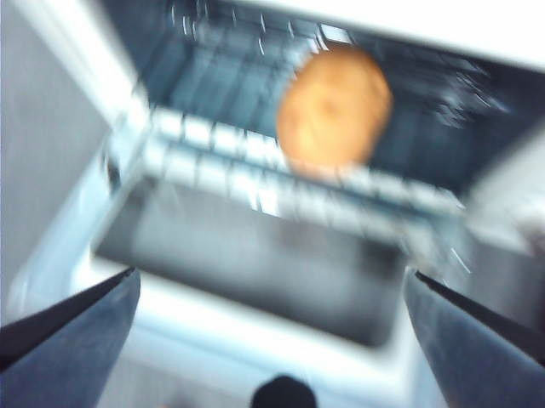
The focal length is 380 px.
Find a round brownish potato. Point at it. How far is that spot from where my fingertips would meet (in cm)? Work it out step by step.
Where the fingertips would meet: at (279, 276), depth: about 13.4 cm
Round brownish potato: at (334, 110), depth: about 20.8 cm
Forward = object depth - fingertip depth = 20.8 - 13.4 = 7.4 cm
Right of the fingertips: about 3.0 cm
Down from the fingertips: about -7.6 cm
Straight-line distance = sqrt(forward^2 + right^2 + down^2) = sqrt(7.4^2 + 3.0^2 + (-7.6)^2) = 11.0 cm
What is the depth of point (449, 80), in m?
0.28
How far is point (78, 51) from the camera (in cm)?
24.1
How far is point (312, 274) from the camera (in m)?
0.31
